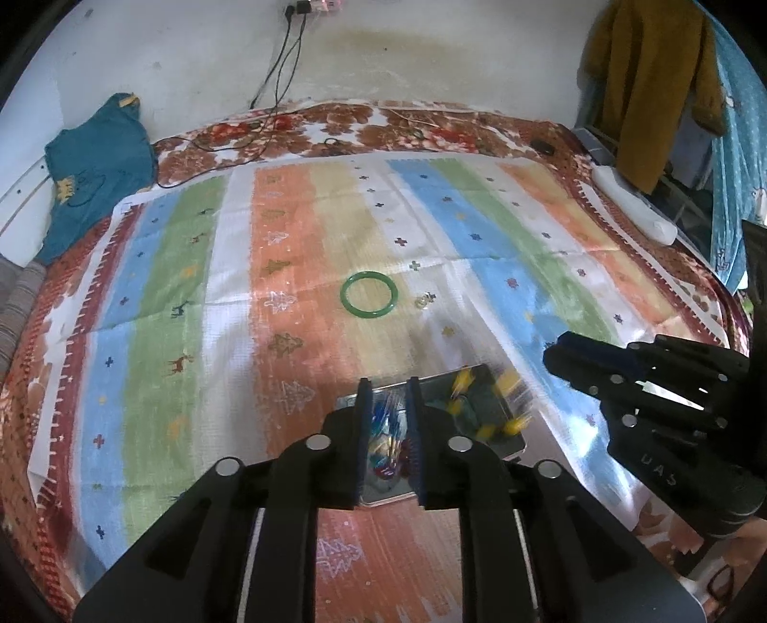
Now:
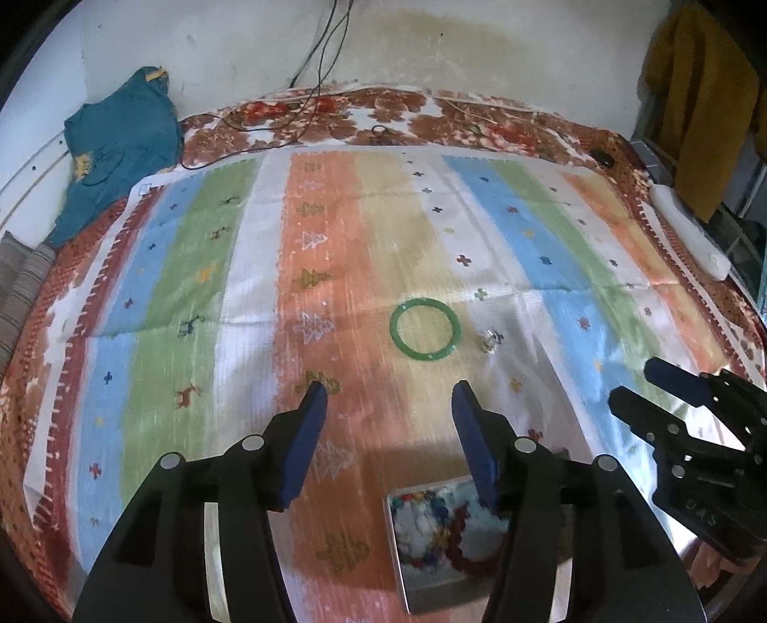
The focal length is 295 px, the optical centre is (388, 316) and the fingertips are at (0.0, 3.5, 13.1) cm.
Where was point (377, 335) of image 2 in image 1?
[331, 302]
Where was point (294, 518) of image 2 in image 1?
[269, 445]
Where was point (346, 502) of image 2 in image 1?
[311, 428]
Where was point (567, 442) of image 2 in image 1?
[499, 374]
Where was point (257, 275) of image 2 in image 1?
[233, 267]
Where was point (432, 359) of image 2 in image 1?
[375, 316]
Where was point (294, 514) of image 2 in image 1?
[269, 442]
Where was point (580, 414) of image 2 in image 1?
[511, 353]
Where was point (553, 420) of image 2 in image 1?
[485, 358]
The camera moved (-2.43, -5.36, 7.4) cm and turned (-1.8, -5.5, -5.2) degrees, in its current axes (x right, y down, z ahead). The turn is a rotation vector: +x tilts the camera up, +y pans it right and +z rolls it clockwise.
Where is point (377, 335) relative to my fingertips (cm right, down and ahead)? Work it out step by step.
Match in image 1: (331, 302)
Lens distortion: small
Corrected for the turn = (331, 302) rotated by (1.8, 5.5, 5.2) degrees = (362, 289)
Disparity in y = 289 - 335 = -46 px
Pixels from centre = 289 - 316 = -27 px
Depth = (focal length × move down - pixels from centre × move ahead) / disparity = (295 × (-5.36) - (-27) × 7.4) / (-46) = (-1581.2 - (-199.8)) / (-46) = -1381.4 / (-46) = 30.0 cm
Right of the camera = (x - centre x) × depth / focal length = (377 - 388) × 30.0 / 295 = -1.1 cm
Down from the camera = (y - centre y) × depth / focal length = (335 - 316) × 30.0 / 295 = 1.9 cm
Offset = (right, down, depth) - fingertips = (-1.1, 1.9, 30.0) - (0.0, 3.5, 13.1) = (-1.1, -1.6, 16.9) cm
Between the fingers? no
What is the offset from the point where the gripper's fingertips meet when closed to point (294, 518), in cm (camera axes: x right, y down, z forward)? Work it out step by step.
Match in image 1: (269, 445)
Lens distortion: too large to triangulate
Estimated depth ≈ 18.4 cm
Right of the camera ≈ -7.5 cm
Down from the camera ≈ 16.0 cm
Offset = (right, down, depth) - fingertips = (-7.5, 16.0, 18.4) - (0.0, 3.5, 13.1) = (-7.5, 12.5, 5.3) cm
Between the fingers? no
